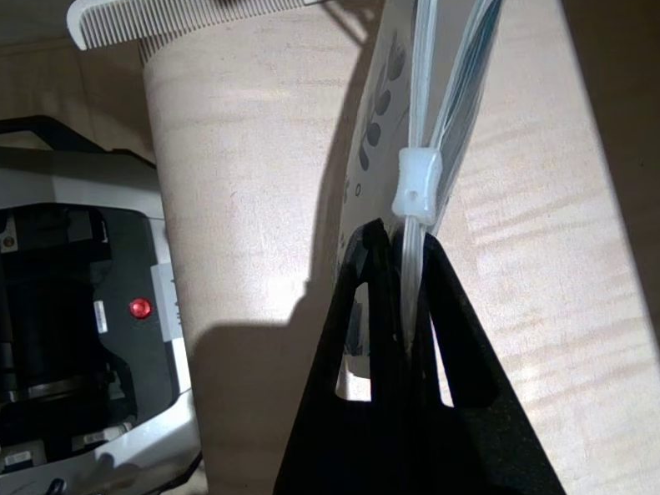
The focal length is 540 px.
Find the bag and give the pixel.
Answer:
(385, 98)

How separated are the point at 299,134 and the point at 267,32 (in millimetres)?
51

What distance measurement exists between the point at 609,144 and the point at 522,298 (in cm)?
9.1

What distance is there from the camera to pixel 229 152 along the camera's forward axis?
23.3cm

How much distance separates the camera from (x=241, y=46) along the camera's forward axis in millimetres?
242

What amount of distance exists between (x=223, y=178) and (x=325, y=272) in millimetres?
59

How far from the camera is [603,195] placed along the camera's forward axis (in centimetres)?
25.2

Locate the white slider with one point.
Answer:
(418, 185)

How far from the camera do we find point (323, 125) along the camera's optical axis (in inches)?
9.41

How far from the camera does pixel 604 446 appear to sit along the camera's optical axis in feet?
0.750

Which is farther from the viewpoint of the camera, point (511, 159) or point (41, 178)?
point (41, 178)

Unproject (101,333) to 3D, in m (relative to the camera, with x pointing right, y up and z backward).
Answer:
(-0.297, -0.112, -0.702)

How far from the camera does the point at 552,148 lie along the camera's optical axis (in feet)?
0.829

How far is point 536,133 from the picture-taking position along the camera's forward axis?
9.96 inches

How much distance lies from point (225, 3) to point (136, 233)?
54.2 centimetres

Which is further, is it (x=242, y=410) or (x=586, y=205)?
(x=586, y=205)

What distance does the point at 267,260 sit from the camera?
0.226 m

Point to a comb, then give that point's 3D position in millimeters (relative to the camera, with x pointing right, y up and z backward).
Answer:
(185,6), at (-64, 106, -238)

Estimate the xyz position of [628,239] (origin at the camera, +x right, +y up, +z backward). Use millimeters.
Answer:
(142, 4, -249)

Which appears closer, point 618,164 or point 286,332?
point 286,332
